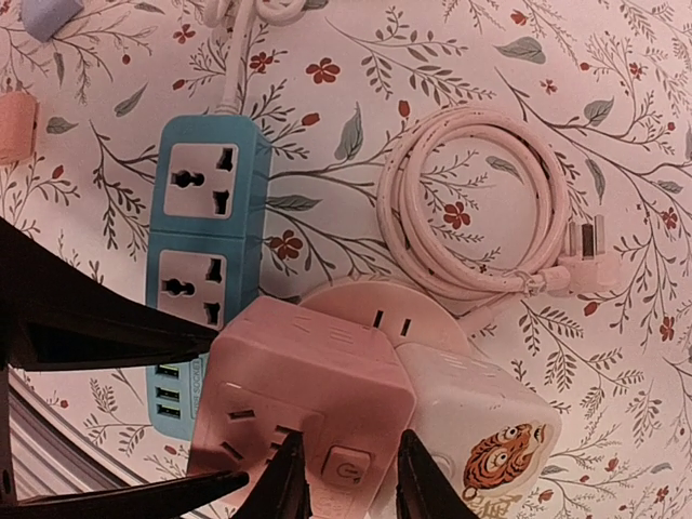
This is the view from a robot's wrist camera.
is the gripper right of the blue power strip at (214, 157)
yes
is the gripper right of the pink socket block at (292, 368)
yes
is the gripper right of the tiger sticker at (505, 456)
no
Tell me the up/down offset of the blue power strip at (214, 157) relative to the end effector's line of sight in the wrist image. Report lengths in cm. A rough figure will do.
up: 6
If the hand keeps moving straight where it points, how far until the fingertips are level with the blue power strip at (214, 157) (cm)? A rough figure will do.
10
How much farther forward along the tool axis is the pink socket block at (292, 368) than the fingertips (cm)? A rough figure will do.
1
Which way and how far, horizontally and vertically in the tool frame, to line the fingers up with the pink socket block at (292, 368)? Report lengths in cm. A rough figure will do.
left: 2, up: 2
